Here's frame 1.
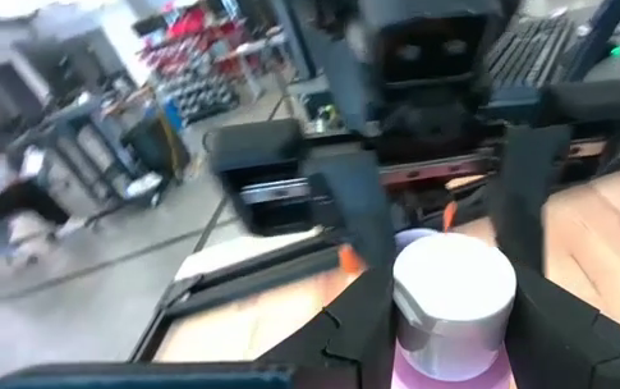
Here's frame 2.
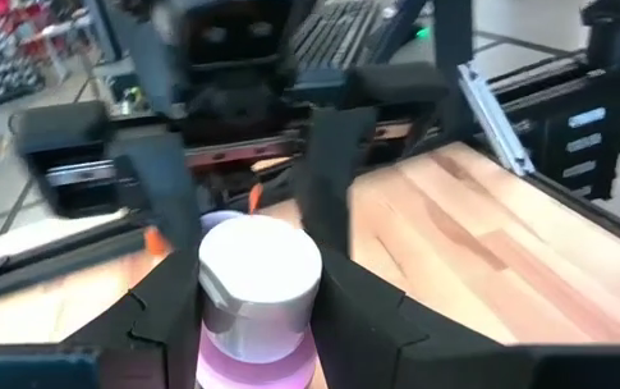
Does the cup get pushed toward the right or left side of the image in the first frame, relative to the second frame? right
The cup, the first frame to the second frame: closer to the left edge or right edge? left edge
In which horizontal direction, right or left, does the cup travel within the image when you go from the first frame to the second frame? left
